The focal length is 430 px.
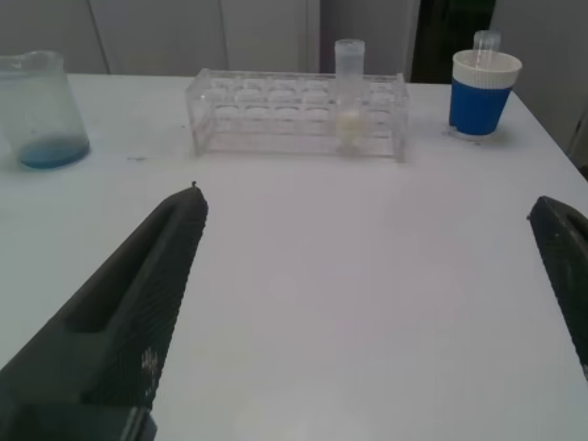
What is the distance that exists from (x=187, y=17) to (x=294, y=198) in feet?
3.708

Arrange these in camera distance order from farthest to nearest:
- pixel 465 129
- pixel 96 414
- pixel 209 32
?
pixel 209 32, pixel 465 129, pixel 96 414

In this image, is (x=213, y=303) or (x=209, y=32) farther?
(x=209, y=32)

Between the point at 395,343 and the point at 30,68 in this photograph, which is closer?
the point at 395,343

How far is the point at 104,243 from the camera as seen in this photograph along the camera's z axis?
1.271 feet

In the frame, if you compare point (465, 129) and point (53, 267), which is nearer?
point (53, 267)

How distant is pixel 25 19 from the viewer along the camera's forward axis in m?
1.343

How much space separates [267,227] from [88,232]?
0.160 m

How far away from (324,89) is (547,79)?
51.44 inches

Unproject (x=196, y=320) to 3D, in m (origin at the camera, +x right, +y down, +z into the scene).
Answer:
(-0.070, 0.073, 0.317)

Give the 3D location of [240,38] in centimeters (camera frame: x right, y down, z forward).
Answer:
(-15.5, -54.2, 129.1)

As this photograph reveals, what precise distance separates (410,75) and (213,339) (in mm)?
1112

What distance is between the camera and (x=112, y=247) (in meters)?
0.380

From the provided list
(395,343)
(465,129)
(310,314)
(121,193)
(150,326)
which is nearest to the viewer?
(150,326)

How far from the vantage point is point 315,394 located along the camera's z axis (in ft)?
0.879

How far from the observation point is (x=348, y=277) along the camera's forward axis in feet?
1.125

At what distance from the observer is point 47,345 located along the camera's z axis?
0.073 meters

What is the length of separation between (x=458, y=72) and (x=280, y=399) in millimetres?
407

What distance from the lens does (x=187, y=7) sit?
131.3cm

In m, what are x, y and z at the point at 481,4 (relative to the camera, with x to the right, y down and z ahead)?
(1.070, -1.235, 2.341)

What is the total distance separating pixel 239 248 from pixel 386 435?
194 mm

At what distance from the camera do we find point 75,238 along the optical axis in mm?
394

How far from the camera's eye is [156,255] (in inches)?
3.68
